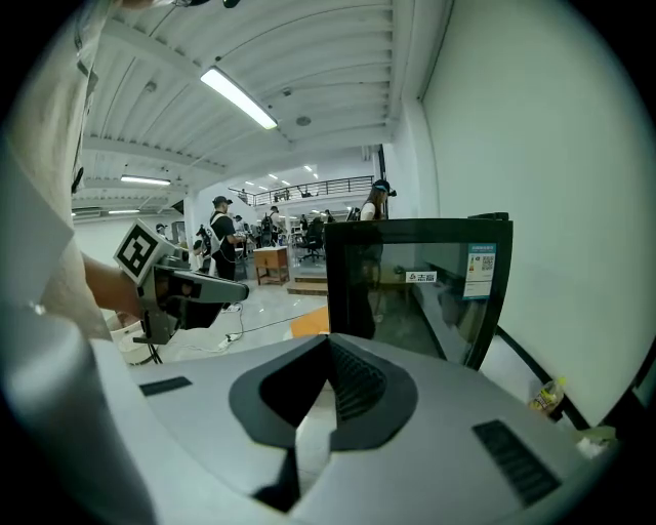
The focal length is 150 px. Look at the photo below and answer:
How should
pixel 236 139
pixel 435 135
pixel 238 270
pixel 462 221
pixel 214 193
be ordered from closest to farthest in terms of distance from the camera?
pixel 462 221, pixel 435 135, pixel 236 139, pixel 238 270, pixel 214 193

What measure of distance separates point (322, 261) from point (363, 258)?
11.616 feet

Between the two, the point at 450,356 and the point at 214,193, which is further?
the point at 214,193

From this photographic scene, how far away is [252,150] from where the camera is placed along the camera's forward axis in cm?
268.7

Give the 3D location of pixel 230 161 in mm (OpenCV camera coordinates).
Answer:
(-2269, -2223, 2933)

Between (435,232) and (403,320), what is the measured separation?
0.588ft

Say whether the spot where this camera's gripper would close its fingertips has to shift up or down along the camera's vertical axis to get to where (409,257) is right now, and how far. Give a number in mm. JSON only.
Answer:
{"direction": "up", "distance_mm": 51}

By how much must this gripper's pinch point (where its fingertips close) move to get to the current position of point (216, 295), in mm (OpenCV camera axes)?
(-140, -1, 71)

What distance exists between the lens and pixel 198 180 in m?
3.20

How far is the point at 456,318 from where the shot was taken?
247mm

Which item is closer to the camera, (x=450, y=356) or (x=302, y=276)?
(x=450, y=356)

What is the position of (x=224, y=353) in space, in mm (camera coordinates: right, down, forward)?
(-968, 916, 1169)

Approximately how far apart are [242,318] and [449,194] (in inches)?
106.65

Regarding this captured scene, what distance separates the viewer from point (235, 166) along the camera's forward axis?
307.2 cm

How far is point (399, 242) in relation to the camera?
0.849 ft

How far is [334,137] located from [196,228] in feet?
14.68

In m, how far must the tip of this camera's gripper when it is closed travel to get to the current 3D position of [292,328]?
1.33

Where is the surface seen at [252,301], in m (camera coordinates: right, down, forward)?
(-1.210, 0.736, 2.316)

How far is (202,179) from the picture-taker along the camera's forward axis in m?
3.21

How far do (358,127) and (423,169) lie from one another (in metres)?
1.79

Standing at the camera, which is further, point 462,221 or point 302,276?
point 302,276

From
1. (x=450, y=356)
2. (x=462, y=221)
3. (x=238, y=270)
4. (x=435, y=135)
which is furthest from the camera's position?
(x=238, y=270)

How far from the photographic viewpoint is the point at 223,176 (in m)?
3.25

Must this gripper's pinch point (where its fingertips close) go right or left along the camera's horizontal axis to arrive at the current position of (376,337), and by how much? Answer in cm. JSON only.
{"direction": "right", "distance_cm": 11.2}

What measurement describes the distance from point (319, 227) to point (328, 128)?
225.6 cm

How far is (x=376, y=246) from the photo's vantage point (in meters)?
0.27

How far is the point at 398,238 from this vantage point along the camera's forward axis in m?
0.26
